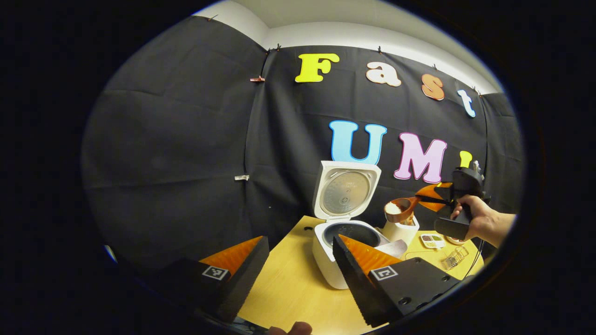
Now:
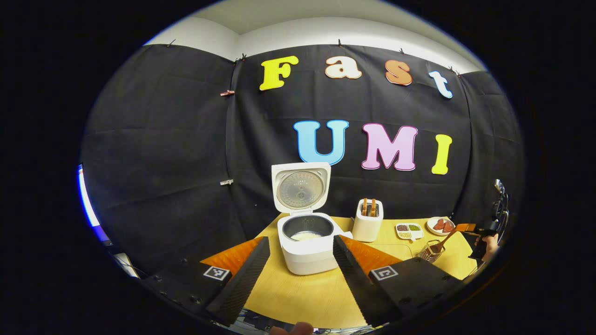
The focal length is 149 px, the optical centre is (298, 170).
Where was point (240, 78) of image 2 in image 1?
[273, 67]
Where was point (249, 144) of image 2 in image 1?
[275, 137]
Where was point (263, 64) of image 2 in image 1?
[301, 57]
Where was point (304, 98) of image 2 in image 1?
[343, 98]
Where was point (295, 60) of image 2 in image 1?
[336, 58]
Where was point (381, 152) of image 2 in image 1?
[413, 163]
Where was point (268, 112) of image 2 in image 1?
[301, 106]
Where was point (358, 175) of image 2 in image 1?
[388, 184]
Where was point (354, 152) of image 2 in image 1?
[387, 160]
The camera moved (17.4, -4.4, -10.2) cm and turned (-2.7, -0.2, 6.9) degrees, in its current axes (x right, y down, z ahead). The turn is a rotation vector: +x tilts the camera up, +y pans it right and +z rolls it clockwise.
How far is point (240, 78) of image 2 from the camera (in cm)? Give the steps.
In image 1: (273, 67)
Lens distortion: too large to triangulate
Estimated depth: about 91.6 cm
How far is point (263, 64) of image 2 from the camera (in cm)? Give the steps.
In image 1: (301, 57)
Lens distortion: too large to triangulate
Estimated depth: about 84.7 cm
